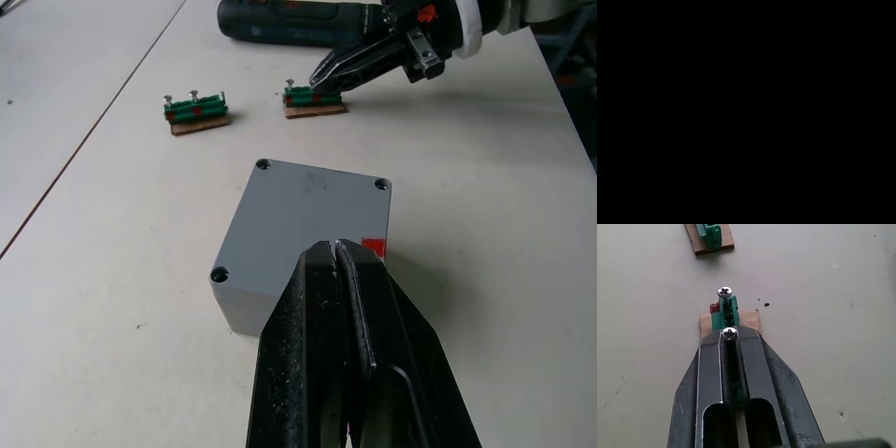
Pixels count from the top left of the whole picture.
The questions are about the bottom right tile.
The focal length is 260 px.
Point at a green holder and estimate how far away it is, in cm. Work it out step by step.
Position in the image: (726, 312)
Edge pixels: (711, 314), (737, 311)
Size in the image = sqrt((737 - 711)^2 + (314 - 311)^2) = 26 px
Real size ≈ 1.1 cm
Depth = focal length * real size / size in the image = 260 * 1.1 / 26 = 11.0 cm
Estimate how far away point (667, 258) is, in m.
0.154
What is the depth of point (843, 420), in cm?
10.0
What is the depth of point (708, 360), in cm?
7.5
